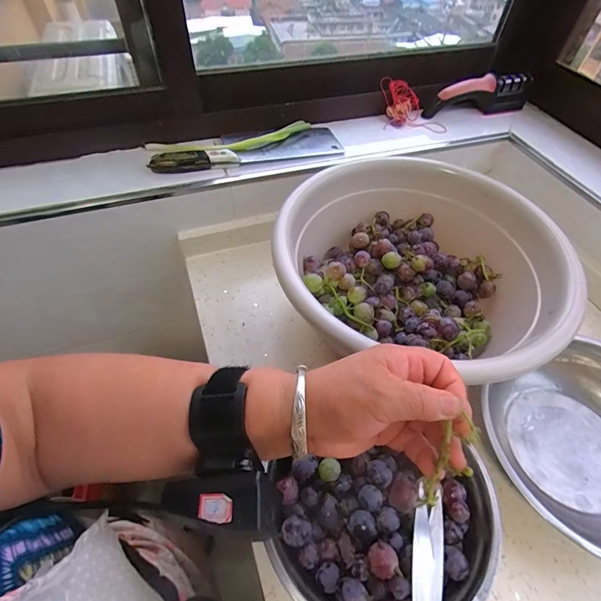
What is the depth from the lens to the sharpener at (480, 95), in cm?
66.4
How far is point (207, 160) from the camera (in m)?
0.547
